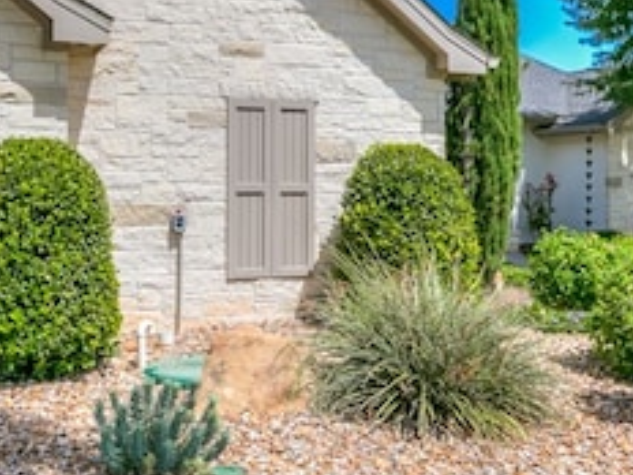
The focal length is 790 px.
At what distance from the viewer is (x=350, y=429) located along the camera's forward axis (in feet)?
18.4

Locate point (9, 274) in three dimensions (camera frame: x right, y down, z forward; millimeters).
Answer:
(-2596, 301, 6467)

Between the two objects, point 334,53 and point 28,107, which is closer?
point 28,107

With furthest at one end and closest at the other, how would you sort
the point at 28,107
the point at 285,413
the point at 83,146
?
the point at 83,146
the point at 28,107
the point at 285,413

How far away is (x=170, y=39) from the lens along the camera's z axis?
29.2 ft

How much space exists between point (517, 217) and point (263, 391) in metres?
15.5

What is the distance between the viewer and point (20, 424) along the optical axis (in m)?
5.48

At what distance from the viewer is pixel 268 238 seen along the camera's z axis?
31.1 ft

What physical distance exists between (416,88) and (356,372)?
5.28 metres

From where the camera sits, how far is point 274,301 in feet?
31.5

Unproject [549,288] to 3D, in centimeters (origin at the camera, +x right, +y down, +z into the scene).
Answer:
(288, 59, 1055)

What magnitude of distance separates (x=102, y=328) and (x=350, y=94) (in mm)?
4546

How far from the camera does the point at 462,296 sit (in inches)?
263

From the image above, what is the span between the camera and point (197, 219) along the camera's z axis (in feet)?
30.1

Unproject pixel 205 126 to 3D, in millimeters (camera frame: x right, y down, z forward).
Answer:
(-1321, -1307, 9092)

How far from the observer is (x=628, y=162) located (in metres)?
19.7

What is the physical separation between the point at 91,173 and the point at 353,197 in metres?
3.48

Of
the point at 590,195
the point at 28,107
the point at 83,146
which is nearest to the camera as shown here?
the point at 28,107

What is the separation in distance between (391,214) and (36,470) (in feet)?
18.0

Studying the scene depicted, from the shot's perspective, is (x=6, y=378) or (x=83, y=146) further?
(x=83, y=146)

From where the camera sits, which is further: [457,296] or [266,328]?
[266,328]

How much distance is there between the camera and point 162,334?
8.64m

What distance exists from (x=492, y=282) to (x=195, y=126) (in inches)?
236
